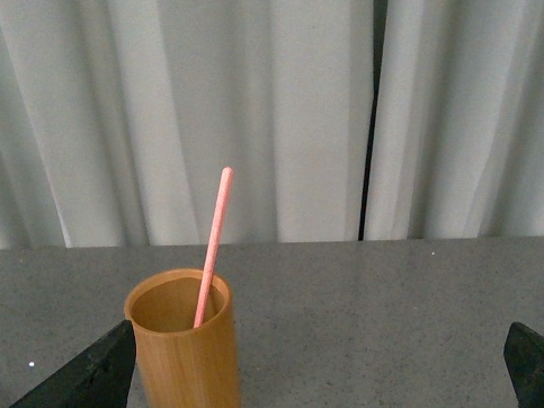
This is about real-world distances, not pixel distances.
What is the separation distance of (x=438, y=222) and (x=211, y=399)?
1.503 ft

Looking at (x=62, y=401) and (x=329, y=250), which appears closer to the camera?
(x=62, y=401)

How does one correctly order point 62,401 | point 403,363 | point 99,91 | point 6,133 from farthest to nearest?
point 6,133
point 99,91
point 403,363
point 62,401

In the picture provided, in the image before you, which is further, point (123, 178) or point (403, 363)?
point (123, 178)

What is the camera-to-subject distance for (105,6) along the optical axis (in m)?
0.545

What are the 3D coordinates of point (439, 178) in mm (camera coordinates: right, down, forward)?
(240, -36, 641)

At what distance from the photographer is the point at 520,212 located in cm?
67.6

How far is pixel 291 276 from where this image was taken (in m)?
0.579

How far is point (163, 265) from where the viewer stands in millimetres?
608

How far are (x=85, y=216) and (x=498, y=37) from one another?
579mm

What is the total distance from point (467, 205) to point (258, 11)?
38.5 centimetres

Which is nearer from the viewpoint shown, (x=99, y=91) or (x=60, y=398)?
(x=60, y=398)

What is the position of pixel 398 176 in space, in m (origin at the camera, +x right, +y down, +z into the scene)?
(0.171, -0.037, 0.610)

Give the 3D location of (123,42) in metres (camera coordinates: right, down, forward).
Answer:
(-0.175, -0.190, 0.540)

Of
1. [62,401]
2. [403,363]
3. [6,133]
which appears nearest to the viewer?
[62,401]

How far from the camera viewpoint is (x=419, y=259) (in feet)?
2.000

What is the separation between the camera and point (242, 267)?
1.966 ft

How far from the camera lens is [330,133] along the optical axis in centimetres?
58.0

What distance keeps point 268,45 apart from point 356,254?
29.7 cm

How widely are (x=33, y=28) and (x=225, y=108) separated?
0.231 m

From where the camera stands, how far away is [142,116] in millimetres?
575

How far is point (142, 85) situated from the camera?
552mm

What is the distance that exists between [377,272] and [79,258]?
1.352ft
